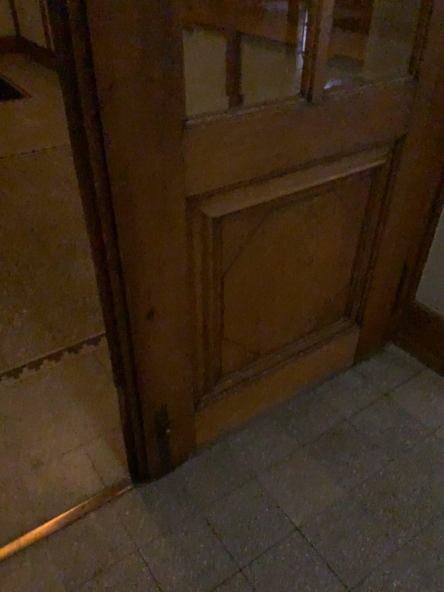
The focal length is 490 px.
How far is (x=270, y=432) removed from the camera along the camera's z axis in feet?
5.46

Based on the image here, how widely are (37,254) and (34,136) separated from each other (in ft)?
6.47

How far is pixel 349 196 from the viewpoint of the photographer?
1.40m

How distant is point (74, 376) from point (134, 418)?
0.60 metres

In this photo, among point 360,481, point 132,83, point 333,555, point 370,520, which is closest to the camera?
point 132,83

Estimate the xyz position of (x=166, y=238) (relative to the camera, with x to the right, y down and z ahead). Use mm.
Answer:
(-120, -114, 1087)

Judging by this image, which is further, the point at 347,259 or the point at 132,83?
the point at 347,259

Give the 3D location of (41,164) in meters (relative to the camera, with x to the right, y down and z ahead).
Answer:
(-1.31, -0.92, 3.59)

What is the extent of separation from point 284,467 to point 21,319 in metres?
1.32

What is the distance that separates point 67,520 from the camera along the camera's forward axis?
1400mm

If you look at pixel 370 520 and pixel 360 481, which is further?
pixel 360 481

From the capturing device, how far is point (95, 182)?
3.13ft

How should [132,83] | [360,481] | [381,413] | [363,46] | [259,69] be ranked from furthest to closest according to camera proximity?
[259,69] → [363,46] → [381,413] → [360,481] → [132,83]

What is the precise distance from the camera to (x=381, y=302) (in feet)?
5.97

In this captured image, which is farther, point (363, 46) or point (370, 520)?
point (363, 46)

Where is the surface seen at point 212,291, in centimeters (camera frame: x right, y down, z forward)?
(-2, 0, 128)

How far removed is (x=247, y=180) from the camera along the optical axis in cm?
115

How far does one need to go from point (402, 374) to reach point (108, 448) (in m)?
1.11

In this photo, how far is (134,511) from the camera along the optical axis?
4.71 ft

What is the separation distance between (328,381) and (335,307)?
344mm

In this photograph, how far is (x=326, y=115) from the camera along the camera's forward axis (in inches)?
46.2

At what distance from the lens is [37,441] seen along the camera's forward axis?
1631 mm

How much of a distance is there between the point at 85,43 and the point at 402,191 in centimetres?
107
